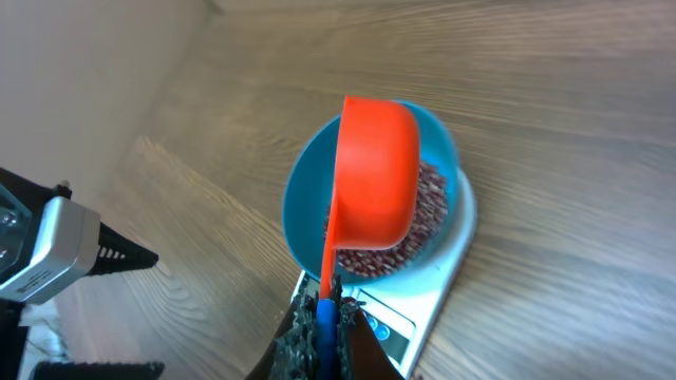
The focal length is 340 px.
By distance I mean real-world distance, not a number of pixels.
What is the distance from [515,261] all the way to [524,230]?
0.028m

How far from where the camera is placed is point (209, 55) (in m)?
0.826

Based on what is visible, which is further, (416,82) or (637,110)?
(416,82)

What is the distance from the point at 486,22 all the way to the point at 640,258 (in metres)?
0.301

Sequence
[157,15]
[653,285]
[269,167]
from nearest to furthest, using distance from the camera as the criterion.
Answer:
[653,285]
[269,167]
[157,15]

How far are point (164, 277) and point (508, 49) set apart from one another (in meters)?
0.606

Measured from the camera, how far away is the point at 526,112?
341mm

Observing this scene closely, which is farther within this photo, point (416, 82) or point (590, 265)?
point (416, 82)

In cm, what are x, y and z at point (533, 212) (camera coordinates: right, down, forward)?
(17.6, 2.2, 30.2)

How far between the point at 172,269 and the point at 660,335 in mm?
602

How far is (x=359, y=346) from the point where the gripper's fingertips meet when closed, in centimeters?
3.2

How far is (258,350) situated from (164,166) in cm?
49.2

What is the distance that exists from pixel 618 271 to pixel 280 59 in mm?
580

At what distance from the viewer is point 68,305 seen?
74.1cm

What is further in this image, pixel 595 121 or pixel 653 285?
pixel 595 121

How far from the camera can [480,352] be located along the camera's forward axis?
28.5cm

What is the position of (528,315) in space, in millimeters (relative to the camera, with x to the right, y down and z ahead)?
(157, 103, 276)

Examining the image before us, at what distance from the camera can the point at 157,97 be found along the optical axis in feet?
2.957

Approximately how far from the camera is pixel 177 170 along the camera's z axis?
692 millimetres

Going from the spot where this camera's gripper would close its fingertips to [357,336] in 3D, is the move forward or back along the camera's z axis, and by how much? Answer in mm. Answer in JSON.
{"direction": "back", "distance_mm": 27}

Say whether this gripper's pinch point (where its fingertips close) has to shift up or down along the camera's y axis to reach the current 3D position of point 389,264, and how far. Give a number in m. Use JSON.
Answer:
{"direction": "down", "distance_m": 0.033}

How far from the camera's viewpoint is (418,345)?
0.296 meters

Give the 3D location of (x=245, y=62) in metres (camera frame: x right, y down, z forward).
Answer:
(-0.186, -0.261, 0.709)

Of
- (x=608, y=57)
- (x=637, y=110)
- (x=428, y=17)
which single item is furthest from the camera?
(x=428, y=17)

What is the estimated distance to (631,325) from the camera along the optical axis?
240 millimetres

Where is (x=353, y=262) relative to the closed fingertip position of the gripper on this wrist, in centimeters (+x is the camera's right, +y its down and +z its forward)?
(1.7, 3.4, 22.4)

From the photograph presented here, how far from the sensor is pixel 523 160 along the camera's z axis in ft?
1.065
